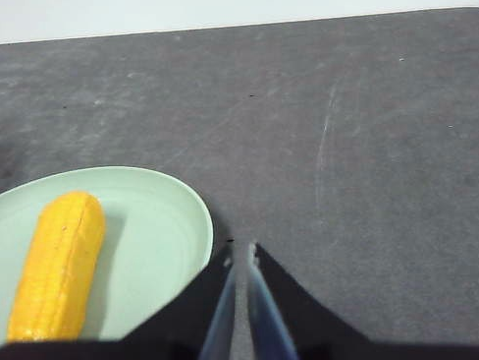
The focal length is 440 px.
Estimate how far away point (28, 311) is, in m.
0.23
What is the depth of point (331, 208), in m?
0.33
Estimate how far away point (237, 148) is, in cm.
42.0
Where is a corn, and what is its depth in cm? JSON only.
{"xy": [54, 286], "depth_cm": 24.2}
